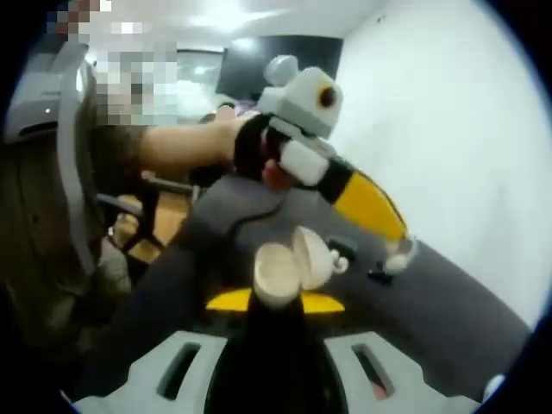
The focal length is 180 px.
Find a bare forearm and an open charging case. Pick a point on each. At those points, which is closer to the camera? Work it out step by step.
Bare forearm: pixel (185, 142), depth ≈ 23.4 cm
Open charging case: pixel (289, 263), depth ≈ 11.6 cm
Compare the depths: 11.6 < 23.4
Closer to the camera: open charging case
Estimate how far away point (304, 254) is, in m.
0.11
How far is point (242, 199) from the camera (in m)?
0.38
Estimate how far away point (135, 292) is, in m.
0.09
